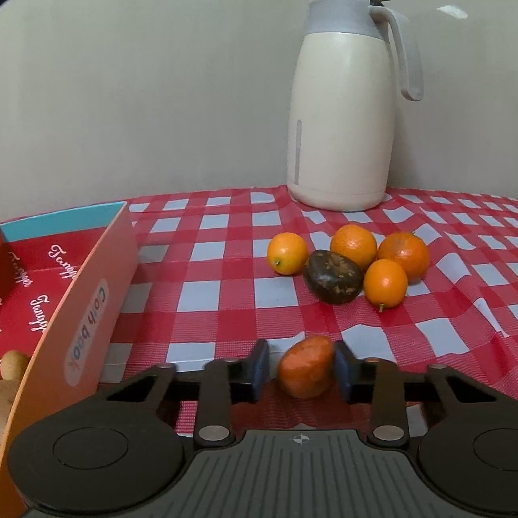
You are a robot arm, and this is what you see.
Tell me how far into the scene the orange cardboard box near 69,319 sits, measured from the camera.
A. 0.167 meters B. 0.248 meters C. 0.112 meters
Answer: C
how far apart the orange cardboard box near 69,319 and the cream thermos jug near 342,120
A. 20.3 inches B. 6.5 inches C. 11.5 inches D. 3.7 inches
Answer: C
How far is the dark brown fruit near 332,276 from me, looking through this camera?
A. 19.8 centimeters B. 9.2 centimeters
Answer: A
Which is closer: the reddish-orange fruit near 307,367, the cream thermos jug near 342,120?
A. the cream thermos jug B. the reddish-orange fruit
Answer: B
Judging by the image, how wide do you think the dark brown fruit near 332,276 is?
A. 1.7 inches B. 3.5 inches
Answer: A
